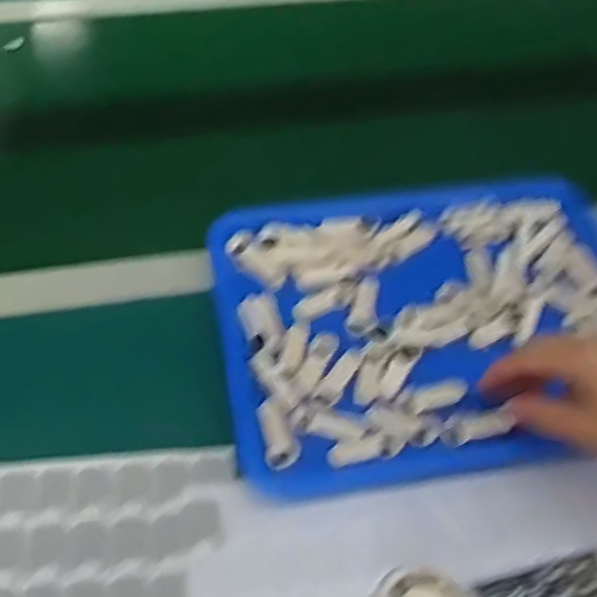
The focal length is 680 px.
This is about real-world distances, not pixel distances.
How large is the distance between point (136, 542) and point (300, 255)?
25.7cm

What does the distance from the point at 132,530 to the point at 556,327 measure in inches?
14.07

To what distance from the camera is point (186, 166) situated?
0.76 metres

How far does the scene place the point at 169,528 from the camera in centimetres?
44.4

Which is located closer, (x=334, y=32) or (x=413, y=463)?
(x=413, y=463)

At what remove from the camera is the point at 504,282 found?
0.56 meters

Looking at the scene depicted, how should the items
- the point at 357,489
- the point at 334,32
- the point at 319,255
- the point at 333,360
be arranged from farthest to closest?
the point at 334,32 → the point at 319,255 → the point at 333,360 → the point at 357,489

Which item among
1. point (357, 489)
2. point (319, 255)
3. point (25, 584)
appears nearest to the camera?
point (25, 584)

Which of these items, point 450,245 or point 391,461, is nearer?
point 391,461

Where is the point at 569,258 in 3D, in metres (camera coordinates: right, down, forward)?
(0.234, -0.035, 0.594)

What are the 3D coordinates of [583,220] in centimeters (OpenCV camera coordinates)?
(24.7, -6.8, 59.6)

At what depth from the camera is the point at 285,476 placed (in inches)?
18.35

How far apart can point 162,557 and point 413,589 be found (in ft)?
0.52

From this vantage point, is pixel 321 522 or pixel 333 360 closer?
pixel 321 522

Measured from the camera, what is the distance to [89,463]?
46.5 cm

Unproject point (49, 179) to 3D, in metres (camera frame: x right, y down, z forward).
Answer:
(-0.263, -0.126, 0.702)

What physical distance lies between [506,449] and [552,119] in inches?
14.51

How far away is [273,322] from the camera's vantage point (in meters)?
0.53

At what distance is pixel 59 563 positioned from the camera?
0.43 meters

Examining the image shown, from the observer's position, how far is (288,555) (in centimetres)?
44.1

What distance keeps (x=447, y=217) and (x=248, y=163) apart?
0.26 metres

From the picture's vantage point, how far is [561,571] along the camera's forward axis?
41.6cm
